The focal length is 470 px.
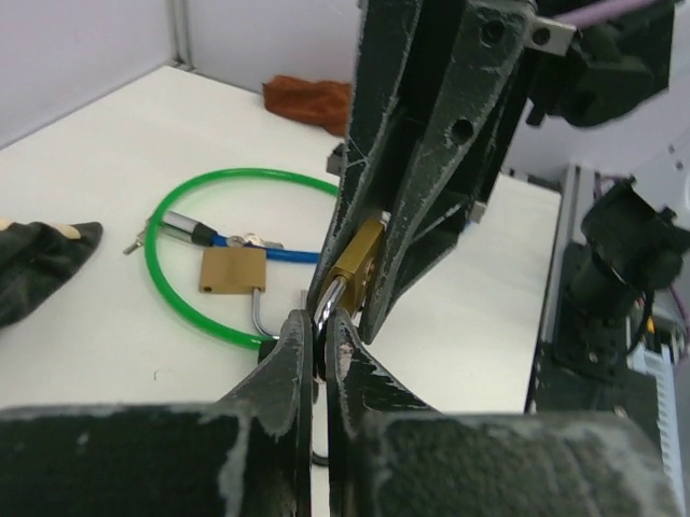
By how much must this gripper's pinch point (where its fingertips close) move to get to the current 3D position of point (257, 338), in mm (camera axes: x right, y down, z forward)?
(-75, 56, 282)

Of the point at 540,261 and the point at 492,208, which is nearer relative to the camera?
the point at 540,261

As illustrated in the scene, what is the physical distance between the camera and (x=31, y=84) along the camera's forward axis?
0.639 metres

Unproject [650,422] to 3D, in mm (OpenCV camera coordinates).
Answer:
(279, 150, 430)

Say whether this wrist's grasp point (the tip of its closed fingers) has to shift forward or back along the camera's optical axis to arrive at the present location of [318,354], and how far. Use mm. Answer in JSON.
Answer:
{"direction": "back", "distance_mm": 33}

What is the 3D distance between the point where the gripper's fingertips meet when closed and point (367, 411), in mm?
78

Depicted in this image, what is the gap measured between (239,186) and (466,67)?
0.482m

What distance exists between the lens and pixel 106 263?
1.592ft

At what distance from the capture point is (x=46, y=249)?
0.446 m

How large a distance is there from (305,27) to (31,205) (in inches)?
19.85

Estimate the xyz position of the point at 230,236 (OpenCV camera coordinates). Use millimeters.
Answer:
(-133, -25, 536)

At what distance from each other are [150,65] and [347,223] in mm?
832

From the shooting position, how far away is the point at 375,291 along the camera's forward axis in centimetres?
16.1

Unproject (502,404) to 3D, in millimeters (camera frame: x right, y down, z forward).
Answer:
(144, 134, 430)

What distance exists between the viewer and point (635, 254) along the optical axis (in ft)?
1.381

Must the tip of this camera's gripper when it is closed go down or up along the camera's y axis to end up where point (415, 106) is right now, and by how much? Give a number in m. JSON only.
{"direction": "up", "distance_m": 0.078}

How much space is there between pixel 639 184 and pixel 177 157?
542 mm

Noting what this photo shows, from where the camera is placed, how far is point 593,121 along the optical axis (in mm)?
265

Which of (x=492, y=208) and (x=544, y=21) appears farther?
(x=492, y=208)

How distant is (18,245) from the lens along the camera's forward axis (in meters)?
0.411

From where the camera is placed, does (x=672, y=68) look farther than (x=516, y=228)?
No

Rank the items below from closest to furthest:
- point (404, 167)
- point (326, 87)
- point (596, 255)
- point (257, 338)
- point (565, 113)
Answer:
point (404, 167) → point (565, 113) → point (257, 338) → point (596, 255) → point (326, 87)

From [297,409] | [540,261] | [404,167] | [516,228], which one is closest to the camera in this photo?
[297,409]

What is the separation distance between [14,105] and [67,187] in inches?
7.31

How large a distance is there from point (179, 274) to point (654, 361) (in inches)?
19.76

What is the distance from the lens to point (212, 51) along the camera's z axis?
2.868 ft

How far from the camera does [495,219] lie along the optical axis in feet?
2.050
